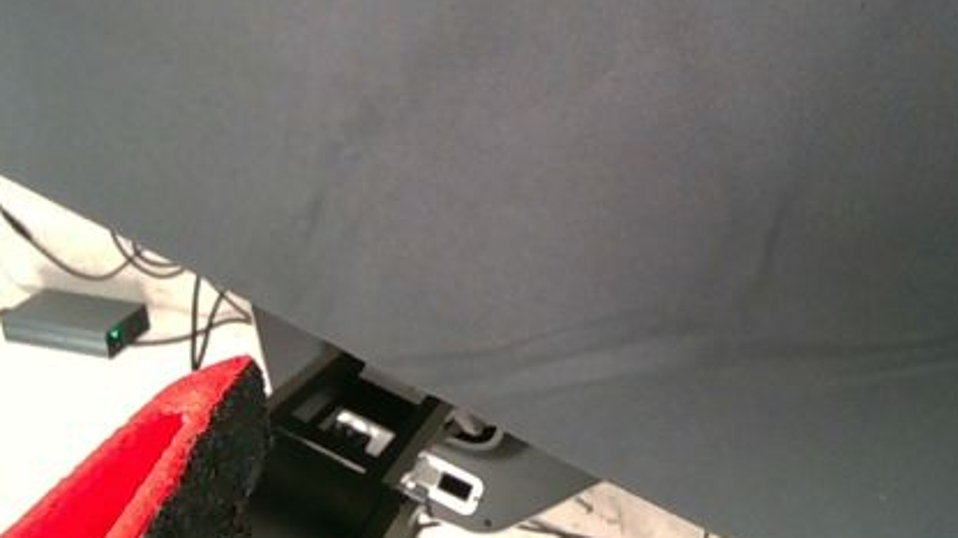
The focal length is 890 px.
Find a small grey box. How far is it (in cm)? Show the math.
Pixel: (56, 319)
Endpoints: (6, 313), (141, 332)
Apparent span = sqrt((141 - 6)^2 + (332 - 313)^2) = 136 px
Actual span: about 22.0 cm
Distance from the camera = focal length * actual span / apparent span = 890 * 22.0 / 136 = 144.0 cm
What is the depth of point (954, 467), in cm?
23.4
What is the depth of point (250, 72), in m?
0.245
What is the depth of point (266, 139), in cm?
25.1
